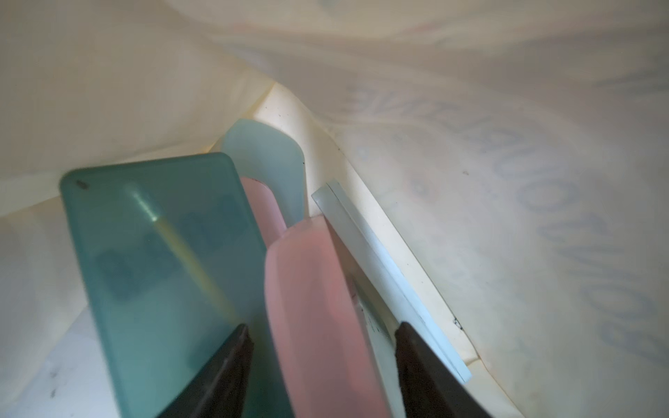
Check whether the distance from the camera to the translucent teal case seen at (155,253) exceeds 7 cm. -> Yep
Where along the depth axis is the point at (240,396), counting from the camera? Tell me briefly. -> About 8 cm from the camera.
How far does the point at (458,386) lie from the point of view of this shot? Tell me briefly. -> About 7 cm from the camera.
